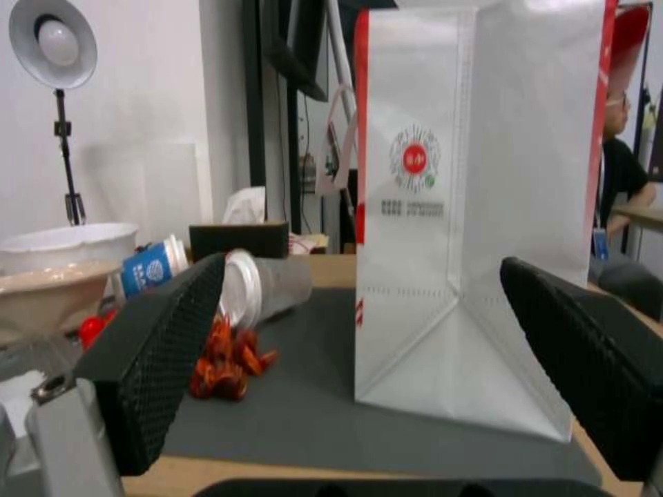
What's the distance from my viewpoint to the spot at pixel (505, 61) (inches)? 9.9 inches
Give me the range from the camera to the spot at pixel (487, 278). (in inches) 10.9 inches
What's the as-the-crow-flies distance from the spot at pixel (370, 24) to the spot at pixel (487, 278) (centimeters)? 18.7 centimeters
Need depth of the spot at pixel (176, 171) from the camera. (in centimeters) 85.5 centimeters
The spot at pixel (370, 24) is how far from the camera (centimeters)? 28.3 centimeters
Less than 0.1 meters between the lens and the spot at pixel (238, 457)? No
